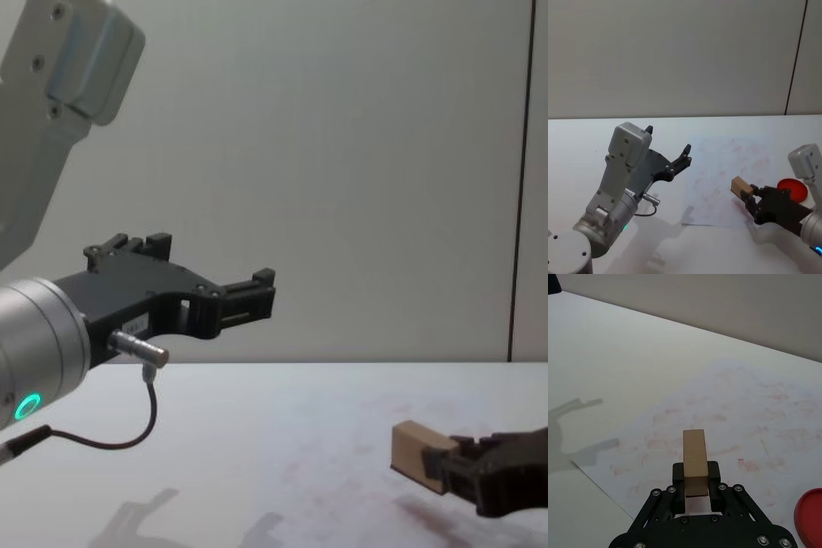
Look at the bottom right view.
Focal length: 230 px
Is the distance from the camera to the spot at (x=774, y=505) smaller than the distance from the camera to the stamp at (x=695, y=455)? no
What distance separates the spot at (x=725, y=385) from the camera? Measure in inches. 13.4 inches
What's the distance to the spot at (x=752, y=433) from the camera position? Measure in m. 0.272 meters
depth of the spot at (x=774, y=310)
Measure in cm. 38.7 centimeters
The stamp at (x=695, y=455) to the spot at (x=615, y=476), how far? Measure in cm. 10.0 centimeters
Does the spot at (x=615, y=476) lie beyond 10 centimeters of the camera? yes
